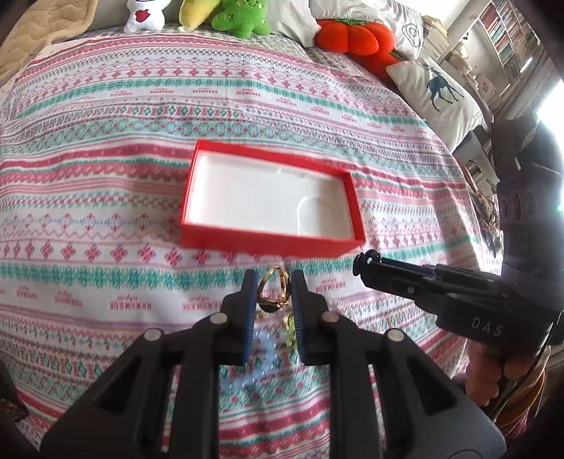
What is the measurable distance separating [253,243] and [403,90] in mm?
813

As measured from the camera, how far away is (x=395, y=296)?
26.5cm

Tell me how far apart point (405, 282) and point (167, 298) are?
0.186m

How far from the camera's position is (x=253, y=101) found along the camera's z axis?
0.308 meters

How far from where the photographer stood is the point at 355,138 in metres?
0.380

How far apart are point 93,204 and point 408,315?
0.423 m

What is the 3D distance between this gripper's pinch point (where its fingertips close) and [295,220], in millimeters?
97

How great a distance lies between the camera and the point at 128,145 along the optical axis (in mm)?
202

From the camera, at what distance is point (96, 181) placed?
0.561ft

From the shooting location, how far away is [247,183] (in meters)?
0.212

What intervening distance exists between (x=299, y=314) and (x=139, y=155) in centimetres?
23.2

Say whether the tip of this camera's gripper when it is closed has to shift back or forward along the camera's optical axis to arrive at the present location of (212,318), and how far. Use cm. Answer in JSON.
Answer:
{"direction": "back", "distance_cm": 5.3}

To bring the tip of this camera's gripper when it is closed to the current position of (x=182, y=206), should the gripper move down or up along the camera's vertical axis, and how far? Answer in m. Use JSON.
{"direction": "up", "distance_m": 0.047}

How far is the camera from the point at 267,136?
275 mm

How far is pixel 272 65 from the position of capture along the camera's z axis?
341mm

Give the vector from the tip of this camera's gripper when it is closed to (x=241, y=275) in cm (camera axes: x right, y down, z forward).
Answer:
(-3.0, 1.7, 7.5)

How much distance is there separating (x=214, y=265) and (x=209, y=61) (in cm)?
34.1

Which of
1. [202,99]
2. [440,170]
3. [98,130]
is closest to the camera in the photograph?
[98,130]

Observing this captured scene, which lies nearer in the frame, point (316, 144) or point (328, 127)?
point (316, 144)

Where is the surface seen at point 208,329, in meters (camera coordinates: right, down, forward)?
(-0.024, 0.039, 0.070)

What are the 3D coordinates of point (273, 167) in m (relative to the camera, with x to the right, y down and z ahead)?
(0.001, -0.059, 0.227)

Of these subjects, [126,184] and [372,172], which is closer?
[126,184]

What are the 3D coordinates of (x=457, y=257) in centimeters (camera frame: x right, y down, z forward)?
(40.8, 7.7, 34.7)

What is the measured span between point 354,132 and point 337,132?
0.052 metres

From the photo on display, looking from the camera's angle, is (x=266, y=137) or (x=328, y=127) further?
(x=328, y=127)

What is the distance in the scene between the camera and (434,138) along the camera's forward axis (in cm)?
41.4

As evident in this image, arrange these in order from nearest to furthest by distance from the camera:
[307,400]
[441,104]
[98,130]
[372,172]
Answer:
[307,400]
[98,130]
[372,172]
[441,104]
